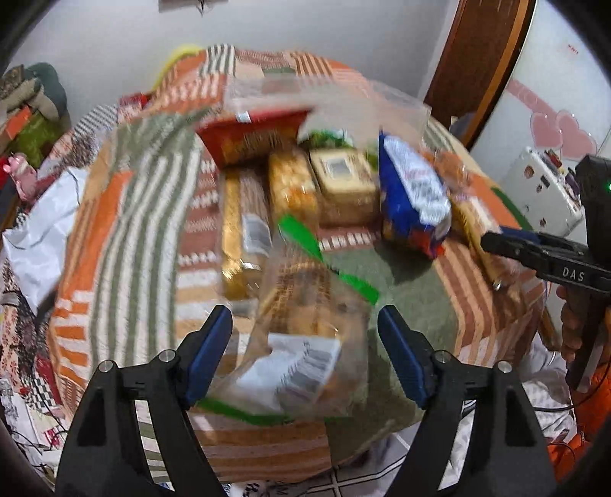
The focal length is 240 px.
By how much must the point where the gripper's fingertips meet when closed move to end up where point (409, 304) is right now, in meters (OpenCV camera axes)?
(0.070, 0.004, 0.014)

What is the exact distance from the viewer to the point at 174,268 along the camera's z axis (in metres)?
0.157

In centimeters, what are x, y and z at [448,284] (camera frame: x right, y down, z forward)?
(11.1, 2.9, 15.7)

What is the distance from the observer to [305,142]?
206 millimetres

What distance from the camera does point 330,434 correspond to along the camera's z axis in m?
0.106

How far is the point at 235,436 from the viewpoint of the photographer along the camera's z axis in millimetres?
99

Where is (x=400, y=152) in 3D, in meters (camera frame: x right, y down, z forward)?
(0.069, -0.069, 0.153)

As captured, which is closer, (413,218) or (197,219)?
(413,218)

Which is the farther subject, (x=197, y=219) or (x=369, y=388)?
(x=197, y=219)

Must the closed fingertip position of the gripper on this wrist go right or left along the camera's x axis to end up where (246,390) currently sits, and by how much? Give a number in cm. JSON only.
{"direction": "left", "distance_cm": 2.1}

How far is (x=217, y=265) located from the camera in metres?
0.160

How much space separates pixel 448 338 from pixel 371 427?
3.17 inches

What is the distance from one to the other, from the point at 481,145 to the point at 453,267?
1.379 meters

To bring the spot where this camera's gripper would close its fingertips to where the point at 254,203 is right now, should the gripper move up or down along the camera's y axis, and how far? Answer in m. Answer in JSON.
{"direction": "up", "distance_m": 0.066}

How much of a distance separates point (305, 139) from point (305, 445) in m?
0.241

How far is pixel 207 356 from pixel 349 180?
15.9 centimetres

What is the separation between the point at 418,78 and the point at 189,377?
2592 millimetres

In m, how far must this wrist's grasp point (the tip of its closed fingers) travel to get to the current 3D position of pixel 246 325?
0.039

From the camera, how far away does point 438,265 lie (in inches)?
6.58

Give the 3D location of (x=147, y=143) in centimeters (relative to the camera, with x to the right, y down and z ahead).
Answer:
(-22.0, -14.2, 24.7)

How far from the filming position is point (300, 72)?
57.5 centimetres

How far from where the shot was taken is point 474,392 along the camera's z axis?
0.172 feet

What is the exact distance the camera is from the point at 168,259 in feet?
0.532

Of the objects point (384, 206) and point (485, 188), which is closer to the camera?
point (384, 206)

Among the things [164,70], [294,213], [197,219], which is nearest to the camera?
[294,213]

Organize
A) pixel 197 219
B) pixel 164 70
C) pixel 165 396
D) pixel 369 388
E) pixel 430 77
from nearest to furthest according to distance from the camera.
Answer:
1. pixel 165 396
2. pixel 369 388
3. pixel 197 219
4. pixel 164 70
5. pixel 430 77

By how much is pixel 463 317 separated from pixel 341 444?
0.122 m
